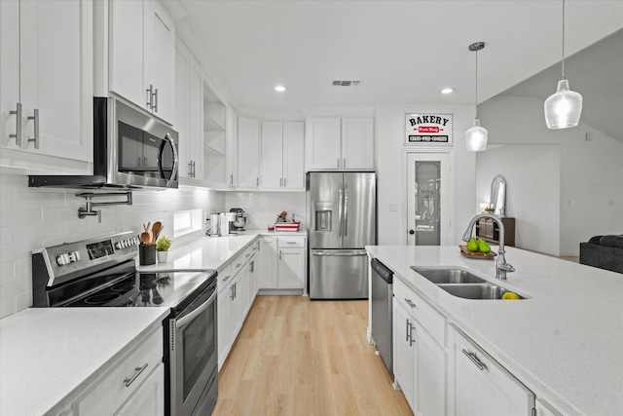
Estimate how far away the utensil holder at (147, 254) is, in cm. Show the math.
Edges: (147, 244), (147, 265)
Physical size across the view ≈ 14.8 cm
Apparent size = 265 − 244 = 21 px
Focal length ≈ 330 px
Distance from the camera = focal length × physical size ÷ apparent size = 330 × 14.8 ÷ 21 = 232.6 cm
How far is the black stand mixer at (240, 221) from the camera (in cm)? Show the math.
Edges: (238, 207), (238, 231)
Physical size across the view ≈ 35.7 cm
Apparent size = 231 − 207 = 24 px
Distance from the camera = focal length × physical size ÷ apparent size = 330 × 35.7 ÷ 24 = 490.9 cm
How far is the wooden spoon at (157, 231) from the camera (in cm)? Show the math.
Edges: (161, 222), (152, 243)
Physical size across the view ≈ 16.5 cm
Apparent size = √((161 − 152)² + (243 − 222)²) = 23 px
Distance from the camera = focal length × physical size ÷ apparent size = 330 × 16.5 ÷ 23 = 236.7 cm
